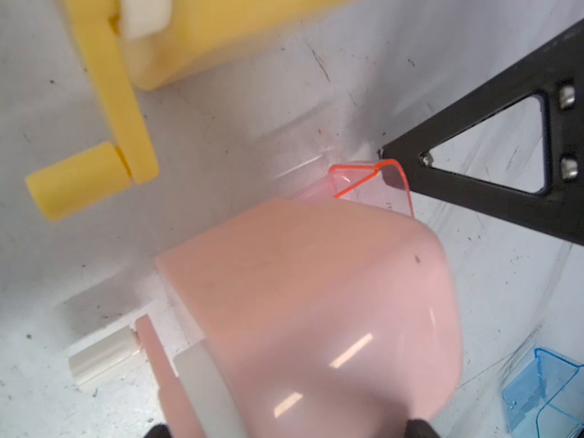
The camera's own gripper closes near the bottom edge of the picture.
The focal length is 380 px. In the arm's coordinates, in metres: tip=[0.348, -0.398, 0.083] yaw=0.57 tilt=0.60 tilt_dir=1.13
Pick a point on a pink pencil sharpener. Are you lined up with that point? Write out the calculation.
Pink pencil sharpener: pixel (305, 329)
Where the gripper would land, going straight down: (267, 435)
Offset right in the image ~ -0.001 m
Offset up in the image ~ 0.032 m
Image right, in the arm's axes = (cos(yaw), sin(yaw)) = (cos(0.57), sin(0.57)) = (0.842, 0.540)
Image up, in the arm's axes = (-sin(yaw), cos(yaw)) = (-0.540, 0.842)
Move = offset right * image right + offset up * image up = -0.001 * (0.842, 0.540) + 0.032 * (-0.540, 0.842) = (-0.018, 0.026) m
Goal = tip + move = (0.348, -0.398) + (-0.018, 0.026) = (0.330, -0.372) m
Distance to move = sqrt((-0.018)**2 + 0.026**2) = 0.032 m
Lined up (within 0.02 m)? 0.032 >= 0.02, so no
